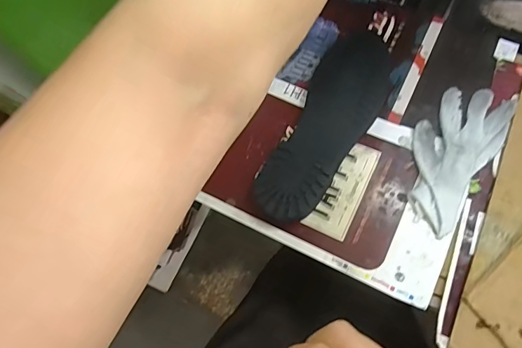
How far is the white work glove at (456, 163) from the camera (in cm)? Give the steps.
Opposite edges: (516, 96), (434, 233)
Real span: about 17.1 cm
Span in pixels = sqrt((516 - 434)^2 + (233 - 96)^2) = 160 px
Focal length: about 430 px
Distance = focal length * real span / span in pixels = 430 * 17.1 / 160 = 46.0 cm
